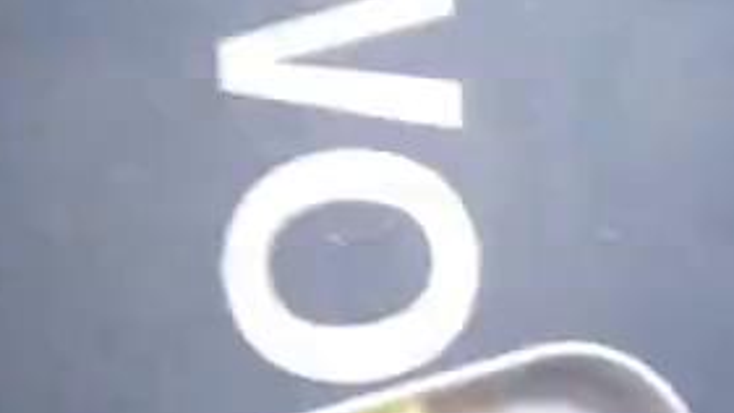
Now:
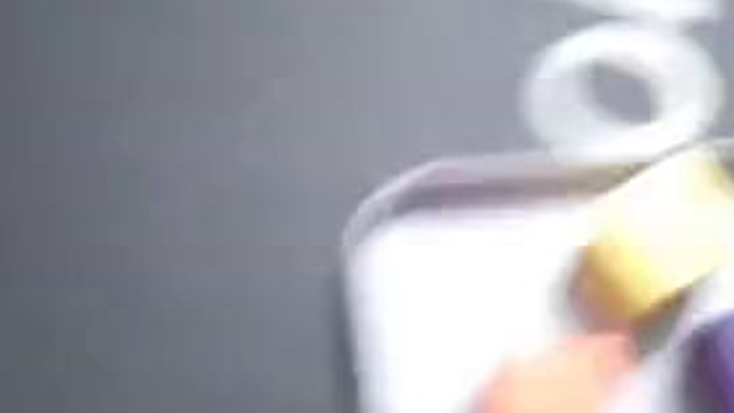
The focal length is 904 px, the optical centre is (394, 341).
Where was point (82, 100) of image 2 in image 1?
out of view
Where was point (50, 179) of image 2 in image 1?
out of view
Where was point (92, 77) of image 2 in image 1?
out of view
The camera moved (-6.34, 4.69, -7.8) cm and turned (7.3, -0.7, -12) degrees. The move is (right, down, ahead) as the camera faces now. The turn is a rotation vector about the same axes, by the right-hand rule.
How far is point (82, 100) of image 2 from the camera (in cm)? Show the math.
In image 1: out of view, so can't triangulate
Estimated depth ≈ 21.9 cm
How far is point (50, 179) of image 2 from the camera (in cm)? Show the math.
In image 1: out of view, so can't triangulate
Estimated depth ≈ 21.3 cm
